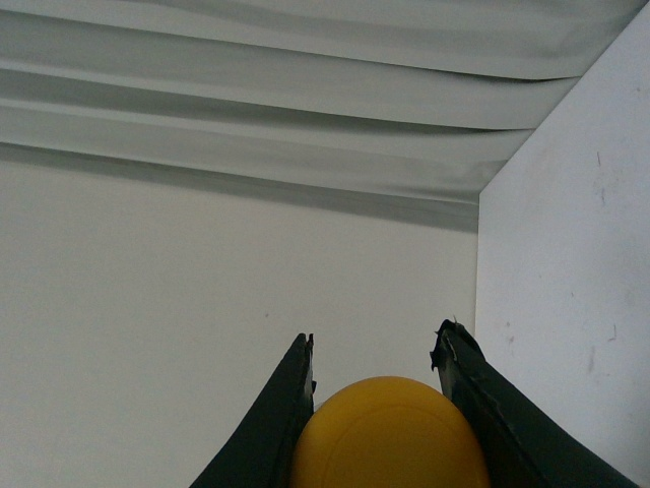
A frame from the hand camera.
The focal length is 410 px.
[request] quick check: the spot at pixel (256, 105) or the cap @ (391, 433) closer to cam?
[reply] The cap @ (391, 433).
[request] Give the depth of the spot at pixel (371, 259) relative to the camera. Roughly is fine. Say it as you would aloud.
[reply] Eighty-four centimetres.
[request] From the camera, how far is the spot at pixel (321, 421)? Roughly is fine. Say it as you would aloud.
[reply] Seven centimetres.
